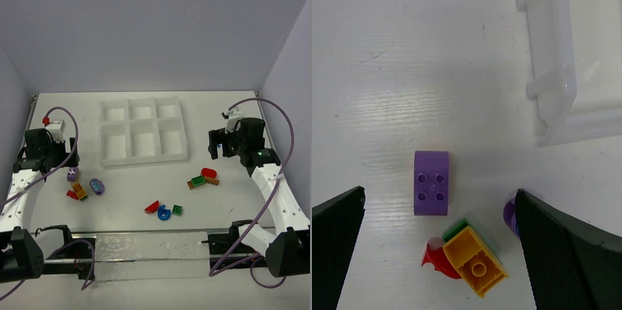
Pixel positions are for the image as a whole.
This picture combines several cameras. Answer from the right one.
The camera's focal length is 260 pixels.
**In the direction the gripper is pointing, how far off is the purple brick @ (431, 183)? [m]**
approximately 0.052 meters

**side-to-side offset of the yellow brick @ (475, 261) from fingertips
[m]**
right 0.030 meters

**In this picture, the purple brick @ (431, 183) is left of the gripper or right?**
left

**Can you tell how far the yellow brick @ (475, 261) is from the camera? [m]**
approximately 0.233 meters

